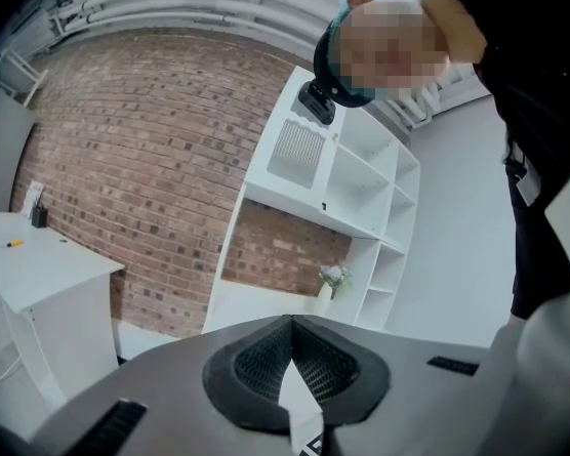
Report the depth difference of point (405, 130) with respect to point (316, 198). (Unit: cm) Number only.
70.5
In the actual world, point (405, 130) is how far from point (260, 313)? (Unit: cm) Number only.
216.4
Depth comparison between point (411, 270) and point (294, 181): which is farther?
point (411, 270)
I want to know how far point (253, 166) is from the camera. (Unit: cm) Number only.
51.0
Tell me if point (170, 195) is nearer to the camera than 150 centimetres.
Yes
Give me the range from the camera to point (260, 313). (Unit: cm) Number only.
70.8
